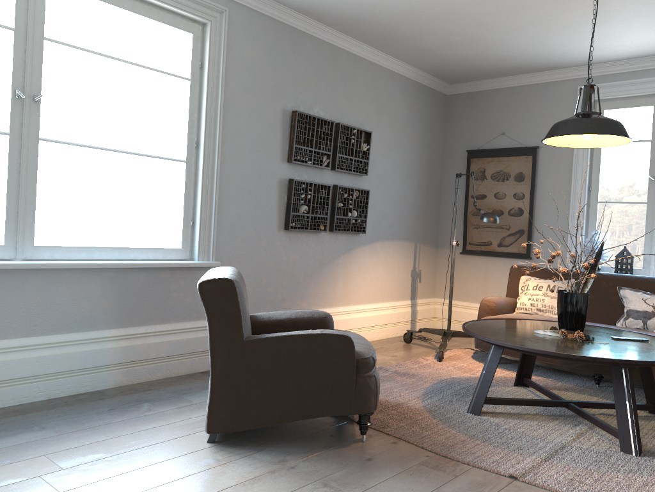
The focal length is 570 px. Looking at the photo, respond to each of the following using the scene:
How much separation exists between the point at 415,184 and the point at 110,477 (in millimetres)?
4428

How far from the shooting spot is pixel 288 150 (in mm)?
4564

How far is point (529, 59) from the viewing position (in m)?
5.27

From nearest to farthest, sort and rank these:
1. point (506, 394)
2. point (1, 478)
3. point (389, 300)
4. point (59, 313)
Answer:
point (1, 478) → point (59, 313) → point (506, 394) → point (389, 300)

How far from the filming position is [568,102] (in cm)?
552

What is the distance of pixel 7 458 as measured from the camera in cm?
240

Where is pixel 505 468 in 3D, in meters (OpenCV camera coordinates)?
(0.81, 1.03, 2.58)

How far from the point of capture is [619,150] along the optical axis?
207 inches

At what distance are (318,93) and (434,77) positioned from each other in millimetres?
1782

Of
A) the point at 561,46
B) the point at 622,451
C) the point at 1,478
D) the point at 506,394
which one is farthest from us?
the point at 561,46

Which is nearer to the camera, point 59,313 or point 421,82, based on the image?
point 59,313

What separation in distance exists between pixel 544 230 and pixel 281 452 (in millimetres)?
3992

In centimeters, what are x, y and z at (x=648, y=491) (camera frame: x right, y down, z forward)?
(136, 105, 241)

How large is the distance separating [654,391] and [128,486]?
3.04m

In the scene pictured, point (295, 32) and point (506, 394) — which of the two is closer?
point (506, 394)

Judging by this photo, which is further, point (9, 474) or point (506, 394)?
point (506, 394)

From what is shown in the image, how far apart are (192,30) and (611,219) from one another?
13.2 ft

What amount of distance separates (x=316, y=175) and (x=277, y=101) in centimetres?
73

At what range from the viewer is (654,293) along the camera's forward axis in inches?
175

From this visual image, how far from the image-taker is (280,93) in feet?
14.7

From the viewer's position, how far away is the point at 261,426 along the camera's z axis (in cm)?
270

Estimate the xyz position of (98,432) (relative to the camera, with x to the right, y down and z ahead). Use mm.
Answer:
(-1110, 920, 2745)

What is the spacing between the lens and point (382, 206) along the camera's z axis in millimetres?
5584
